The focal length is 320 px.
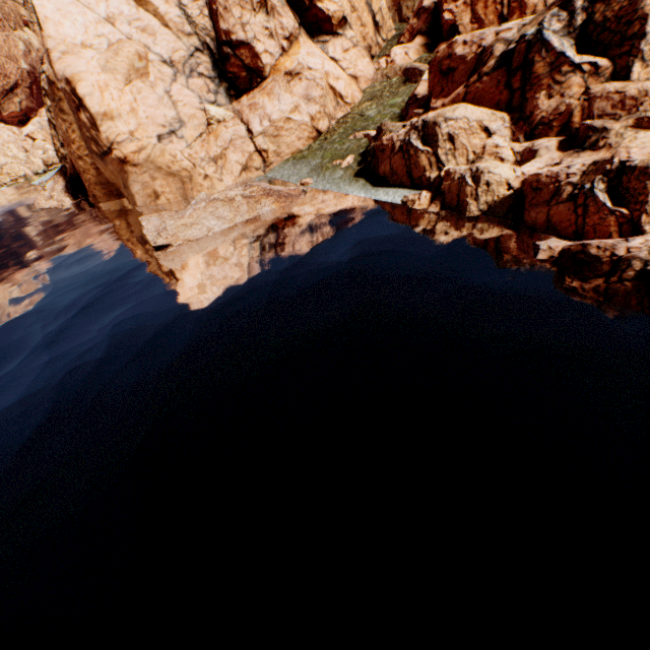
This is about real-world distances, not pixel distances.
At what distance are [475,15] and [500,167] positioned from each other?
33.5m

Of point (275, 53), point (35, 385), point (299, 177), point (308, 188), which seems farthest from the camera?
point (275, 53)

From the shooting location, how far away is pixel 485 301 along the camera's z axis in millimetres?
12547

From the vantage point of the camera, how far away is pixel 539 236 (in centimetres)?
1566

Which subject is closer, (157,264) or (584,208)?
(584,208)

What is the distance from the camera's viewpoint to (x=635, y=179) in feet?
42.0

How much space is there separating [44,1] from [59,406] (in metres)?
41.9

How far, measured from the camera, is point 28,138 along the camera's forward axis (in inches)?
3145

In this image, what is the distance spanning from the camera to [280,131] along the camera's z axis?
35250mm

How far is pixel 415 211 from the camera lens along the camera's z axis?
20.6 meters

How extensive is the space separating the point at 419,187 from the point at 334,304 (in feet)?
43.7

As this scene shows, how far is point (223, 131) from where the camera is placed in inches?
1468

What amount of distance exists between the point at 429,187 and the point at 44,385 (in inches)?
917

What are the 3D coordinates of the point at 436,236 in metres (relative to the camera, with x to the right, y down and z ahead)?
(5.99, -4.79, 17.50)

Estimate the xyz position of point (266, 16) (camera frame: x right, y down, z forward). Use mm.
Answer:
(-6727, -35507, 37438)

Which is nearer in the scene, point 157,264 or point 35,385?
point 35,385

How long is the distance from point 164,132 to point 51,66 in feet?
33.9

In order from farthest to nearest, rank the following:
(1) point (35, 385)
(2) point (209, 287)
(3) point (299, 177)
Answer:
1. (3) point (299, 177)
2. (2) point (209, 287)
3. (1) point (35, 385)

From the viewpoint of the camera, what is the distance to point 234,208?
24.8m

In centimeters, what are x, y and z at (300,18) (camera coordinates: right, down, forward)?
(-306, -3769, 4000)

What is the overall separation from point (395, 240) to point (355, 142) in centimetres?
1810

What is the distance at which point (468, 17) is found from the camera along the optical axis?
3731cm

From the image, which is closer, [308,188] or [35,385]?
[35,385]
